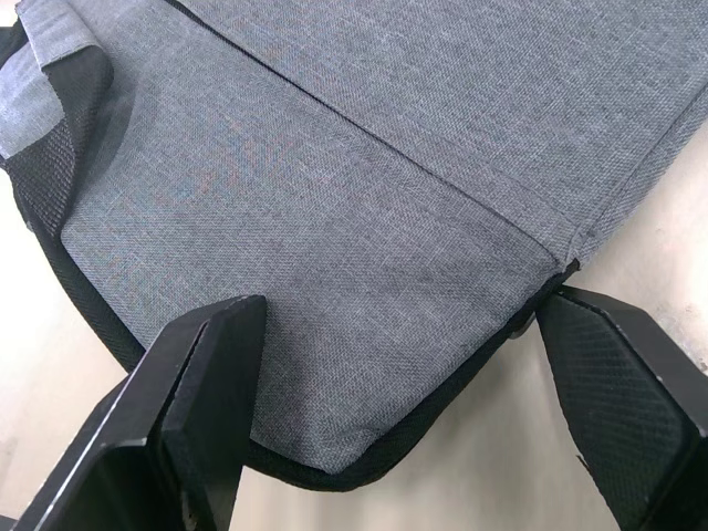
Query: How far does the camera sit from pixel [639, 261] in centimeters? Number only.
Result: 9.5
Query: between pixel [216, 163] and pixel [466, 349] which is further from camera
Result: pixel [216, 163]
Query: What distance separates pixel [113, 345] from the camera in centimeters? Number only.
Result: 11.9
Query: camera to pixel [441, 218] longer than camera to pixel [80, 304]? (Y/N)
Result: N.
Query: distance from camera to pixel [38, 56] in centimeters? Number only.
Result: 15.0
